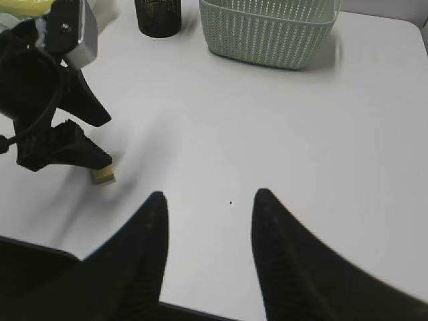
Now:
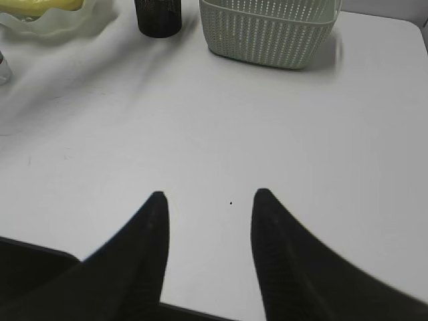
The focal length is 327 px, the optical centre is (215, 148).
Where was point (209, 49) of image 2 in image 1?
[209, 49]
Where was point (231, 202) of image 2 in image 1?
[230, 202]
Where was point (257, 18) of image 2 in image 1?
[257, 18]
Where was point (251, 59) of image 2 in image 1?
[251, 59]
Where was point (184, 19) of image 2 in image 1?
[184, 18]
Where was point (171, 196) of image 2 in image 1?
[171, 196]
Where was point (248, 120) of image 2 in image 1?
[248, 120]
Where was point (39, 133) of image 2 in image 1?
hidden
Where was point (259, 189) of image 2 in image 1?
[259, 189]
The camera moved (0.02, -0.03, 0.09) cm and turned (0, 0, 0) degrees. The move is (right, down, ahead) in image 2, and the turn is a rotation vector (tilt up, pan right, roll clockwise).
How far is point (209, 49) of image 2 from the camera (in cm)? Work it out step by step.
Same point in image 1: (209, 49)
Lens distortion: small
Corrected for the turn = (209, 49) rotated by (0, 0, 0) degrees = (209, 49)
Shift in x = 209 - 209 = 0 px, too small to triangulate
Depth by eye ≈ 53.4 cm
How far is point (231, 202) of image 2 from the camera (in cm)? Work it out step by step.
Same point in image 1: (230, 202)
Lens distortion: small
Corrected for the turn = (230, 202) rotated by (0, 0, 0) degrees = (230, 202)
Shift in x = 230 - 231 = -1 px, too small to triangulate
Depth by eye ≈ 36.6 cm
